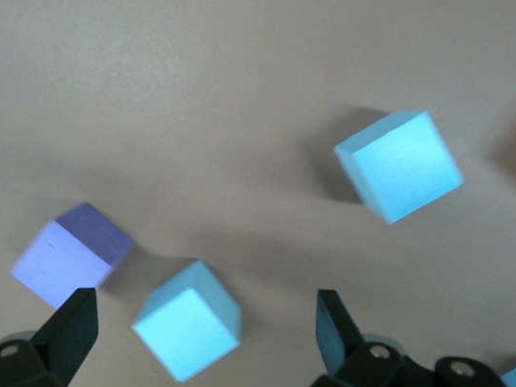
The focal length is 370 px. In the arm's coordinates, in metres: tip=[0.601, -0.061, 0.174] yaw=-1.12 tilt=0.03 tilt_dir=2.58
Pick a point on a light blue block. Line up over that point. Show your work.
Light blue block: at (187, 322)
Spot straight below the gripper: (223, 220)
Offset right in the picture ≈ -0.028 m
Offset up in the picture ≈ -0.069 m
Picture right, in the arm's axes = (cos(yaw), sin(yaw)) = (cos(-1.12), sin(-1.12)) = (0.436, -0.900)
Picture up, in the arm's axes = (-sin(yaw), cos(yaw)) = (0.900, 0.436)
Move = offset right · picture right + offset up · picture up = -0.028 · (0.436, -0.900) + (-0.069) · (0.900, 0.436) = (-0.074, -0.005) m
New position = tip + move = (0.601, -0.061) + (-0.074, -0.005) = (0.527, -0.066) m
Length of the move = √((-0.074)² + (-0.005)²) = 0.074 m
Lined up already (within 0.02 m)? 0.074 ≥ 0.02, so no
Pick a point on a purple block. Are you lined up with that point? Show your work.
Purple block: at (74, 254)
Spot straight below the gripper: (223, 220)
Offset right in the picture ≈ -0.113 m
Offset up in the picture ≈ -0.012 m
Picture right, in the arm's axes = (cos(yaw), sin(yaw)) = (cos(-1.12), sin(-1.12)) = (0.436, -0.900)
Picture up, in the arm's axes = (-sin(yaw), cos(yaw)) = (0.900, 0.436)
Move = offset right · picture right + offset up · picture up = -0.113 · (0.436, -0.900) + (-0.012) · (0.900, 0.436) = (-0.060, 0.096) m
New position = tip + move = (0.601, -0.061) + (-0.060, 0.096) = (0.541, 0.035) m
Length of the move = √((-0.060)² + 0.096²) = 0.113 m
Lined up (within 0.02 m)? 0.113 ≥ 0.02, so no
